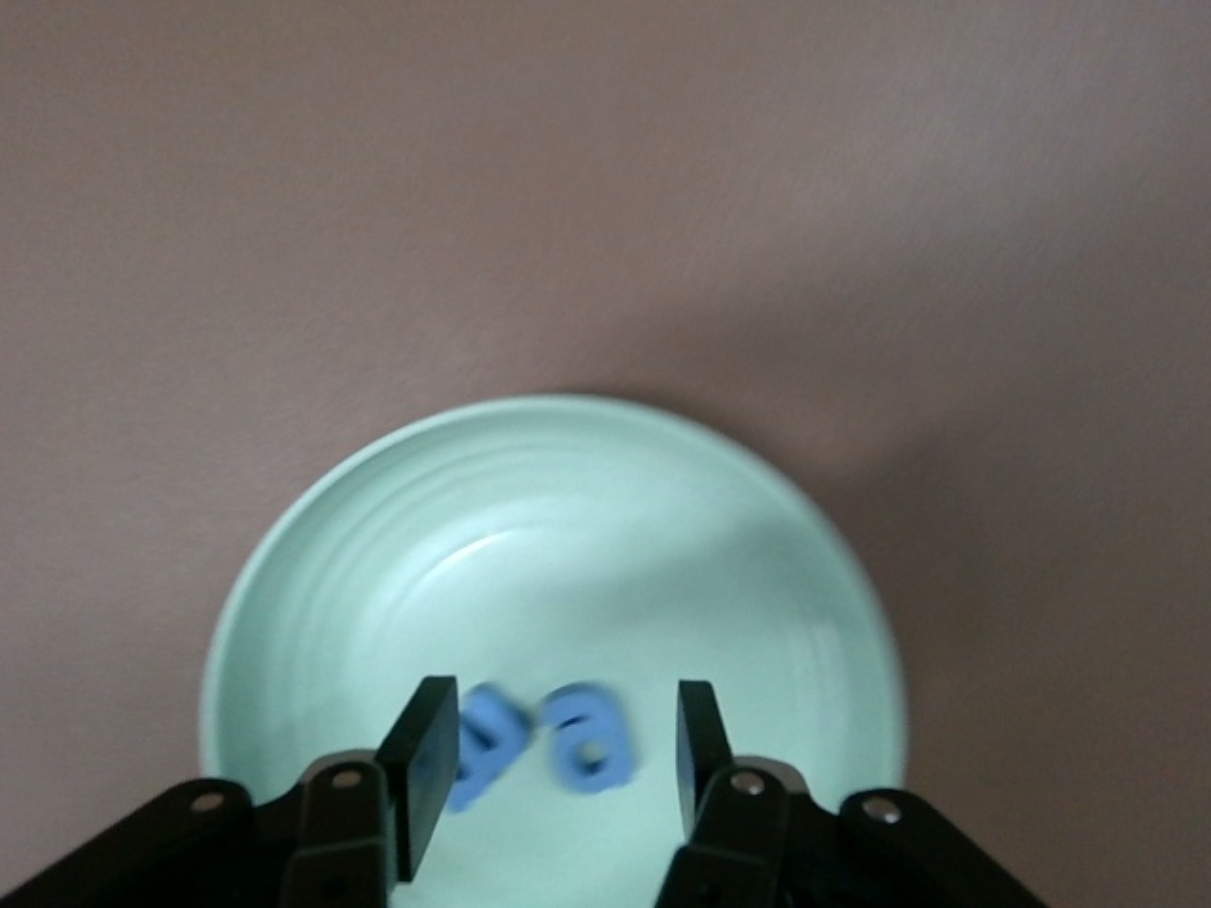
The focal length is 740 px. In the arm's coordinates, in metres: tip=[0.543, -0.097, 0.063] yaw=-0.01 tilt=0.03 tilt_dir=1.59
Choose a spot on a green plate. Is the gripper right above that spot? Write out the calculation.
Green plate: at (341, 568)
Where the gripper would land: (578, 649)
Error right in the picture ≈ -0.071 m
Error up in the picture ≈ 0.027 m
Picture right, in the arm's axes = (cos(yaw), sin(yaw)) = (cos(-0.01), sin(-0.01)) = (1.000, -0.010)
Picture up, in the arm's axes = (-sin(yaw), cos(yaw)) = (0.010, 1.000)
Move = error right × picture right + error up × picture up = -0.071 × (1.000, -0.010) + 0.027 × (0.010, 1.000) = (-0.071, 0.028) m
New position = tip + move = (0.543, -0.097) + (-0.071, 0.028) = (0.472, -0.069) m
Length of the move = √((-0.071)² + 0.028²) = 0.076 m
Lined up (within 0.02 m)? 0.076 ≥ 0.02, so no
